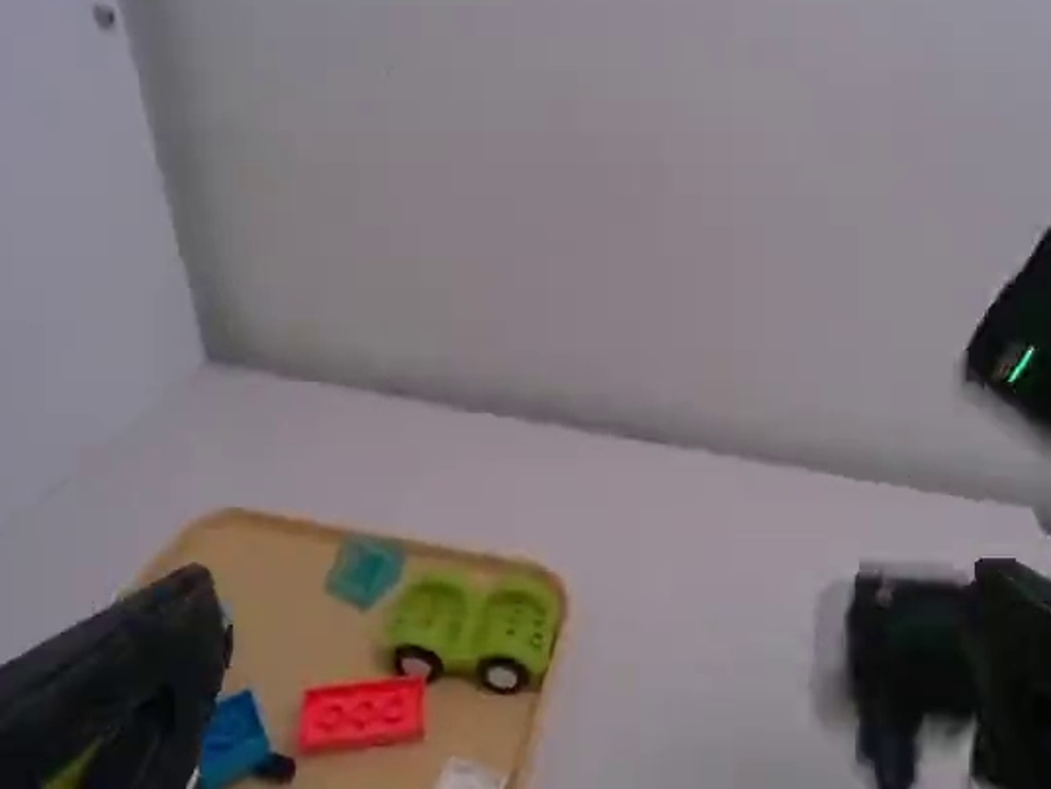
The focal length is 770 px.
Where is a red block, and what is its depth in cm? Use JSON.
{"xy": [363, 715], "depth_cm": 40.0}
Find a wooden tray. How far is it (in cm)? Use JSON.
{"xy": [274, 572], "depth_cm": 49.2}
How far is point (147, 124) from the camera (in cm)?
59.8
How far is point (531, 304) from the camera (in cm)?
63.2
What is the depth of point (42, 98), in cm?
50.7
